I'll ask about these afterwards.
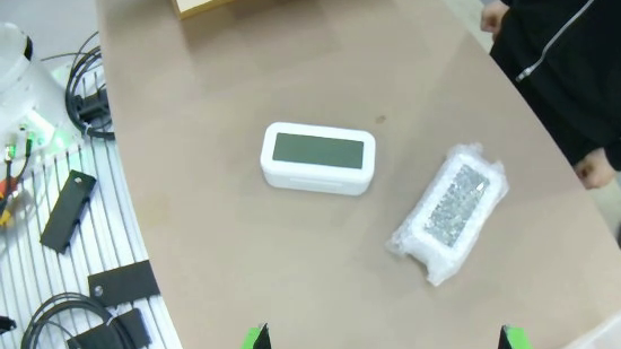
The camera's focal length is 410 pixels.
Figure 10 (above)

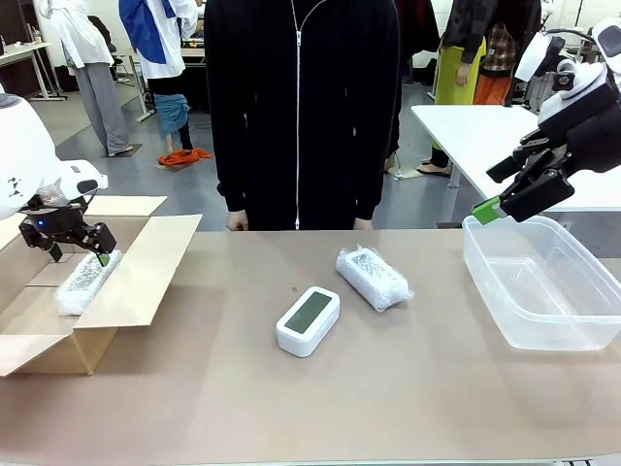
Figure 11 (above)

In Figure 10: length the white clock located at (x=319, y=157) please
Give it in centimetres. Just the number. 13.7
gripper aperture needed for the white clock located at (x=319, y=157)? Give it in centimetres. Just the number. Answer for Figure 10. 7.8
